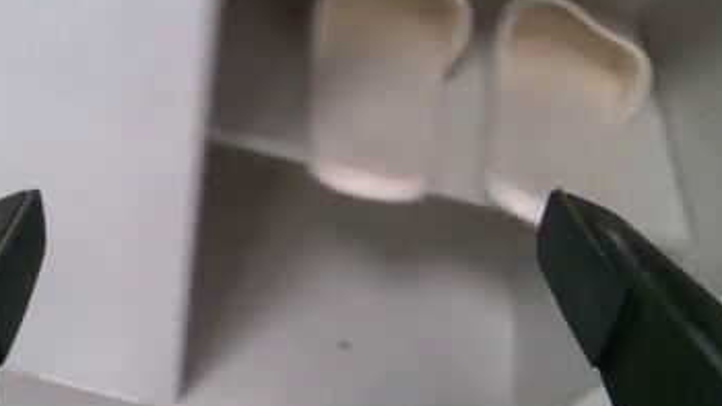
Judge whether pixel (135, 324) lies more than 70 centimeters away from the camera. Nope
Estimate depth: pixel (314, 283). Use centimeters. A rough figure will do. About 55 centimeters.
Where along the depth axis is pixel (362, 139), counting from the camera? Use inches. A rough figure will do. 14 inches from the camera.
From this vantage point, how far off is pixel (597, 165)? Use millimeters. Approximately 388 millimeters.
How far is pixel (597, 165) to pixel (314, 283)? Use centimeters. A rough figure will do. That's roughly 25 centimeters.
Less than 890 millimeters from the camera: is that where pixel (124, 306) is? Yep
